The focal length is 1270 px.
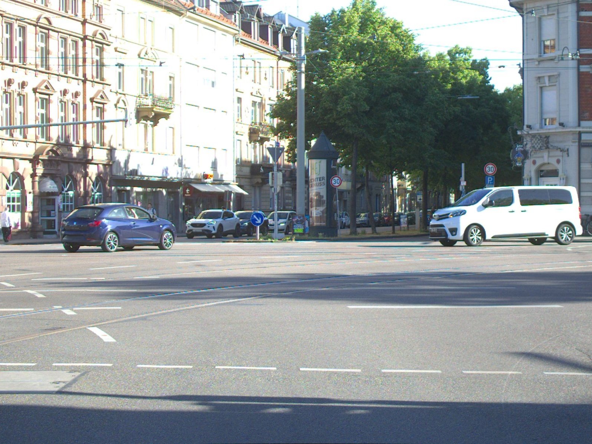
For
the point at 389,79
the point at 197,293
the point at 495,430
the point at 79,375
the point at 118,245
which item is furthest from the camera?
the point at 389,79

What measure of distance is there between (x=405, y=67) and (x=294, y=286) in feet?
164

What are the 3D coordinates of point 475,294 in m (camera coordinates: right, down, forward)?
(2.73, 1.10, 19.26)

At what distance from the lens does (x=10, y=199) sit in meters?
63.8

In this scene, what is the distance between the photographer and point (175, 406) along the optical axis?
9102 mm

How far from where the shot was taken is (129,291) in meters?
19.6

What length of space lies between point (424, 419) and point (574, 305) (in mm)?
9397

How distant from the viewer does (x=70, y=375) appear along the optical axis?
405 inches

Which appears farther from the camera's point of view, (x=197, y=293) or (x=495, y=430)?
(x=197, y=293)

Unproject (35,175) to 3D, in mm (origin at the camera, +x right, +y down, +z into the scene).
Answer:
(-13707, -2438, 66827)

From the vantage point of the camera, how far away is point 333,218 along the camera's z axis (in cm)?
6505

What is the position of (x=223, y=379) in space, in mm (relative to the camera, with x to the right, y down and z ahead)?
(-587, 1258, 10220)

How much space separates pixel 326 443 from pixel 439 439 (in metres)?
0.75

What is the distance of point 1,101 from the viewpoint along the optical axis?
6315 centimetres

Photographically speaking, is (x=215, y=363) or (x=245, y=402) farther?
(x=215, y=363)

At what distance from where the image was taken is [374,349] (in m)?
12.7

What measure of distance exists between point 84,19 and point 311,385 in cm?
6456

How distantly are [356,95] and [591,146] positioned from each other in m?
13.8

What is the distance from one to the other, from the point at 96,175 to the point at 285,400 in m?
65.4

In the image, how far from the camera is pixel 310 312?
1636cm

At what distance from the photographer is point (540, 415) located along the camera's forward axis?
887 centimetres

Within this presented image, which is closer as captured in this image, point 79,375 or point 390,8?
point 79,375

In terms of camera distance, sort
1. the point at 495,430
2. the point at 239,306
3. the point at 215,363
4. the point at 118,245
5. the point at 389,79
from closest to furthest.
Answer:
the point at 495,430 < the point at 215,363 < the point at 239,306 < the point at 118,245 < the point at 389,79
